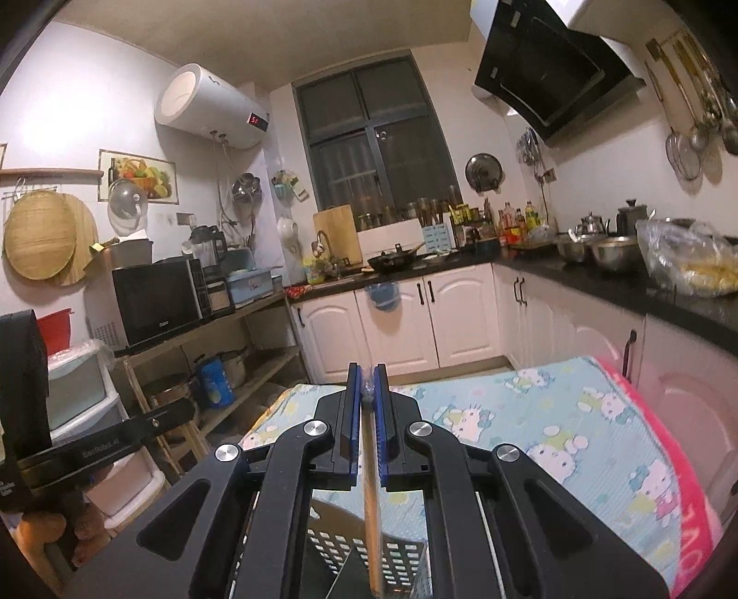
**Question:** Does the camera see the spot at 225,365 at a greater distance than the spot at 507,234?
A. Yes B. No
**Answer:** B. No

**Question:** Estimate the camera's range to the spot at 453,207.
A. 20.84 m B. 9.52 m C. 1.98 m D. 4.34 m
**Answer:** C. 1.98 m

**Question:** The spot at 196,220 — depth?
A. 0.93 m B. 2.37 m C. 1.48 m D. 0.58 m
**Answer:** C. 1.48 m

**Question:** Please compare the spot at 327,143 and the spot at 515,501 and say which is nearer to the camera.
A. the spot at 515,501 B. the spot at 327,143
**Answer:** A. the spot at 515,501

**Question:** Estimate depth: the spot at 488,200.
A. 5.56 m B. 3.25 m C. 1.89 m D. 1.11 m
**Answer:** C. 1.89 m

